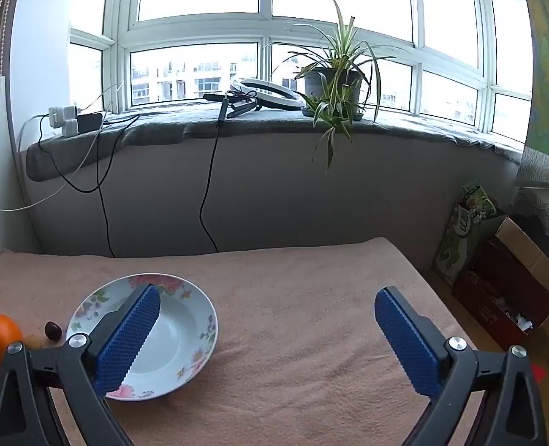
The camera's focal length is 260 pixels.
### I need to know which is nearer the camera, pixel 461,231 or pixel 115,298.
pixel 115,298

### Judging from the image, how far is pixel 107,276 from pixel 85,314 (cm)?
10.9 cm

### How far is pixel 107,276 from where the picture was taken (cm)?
33.7 cm

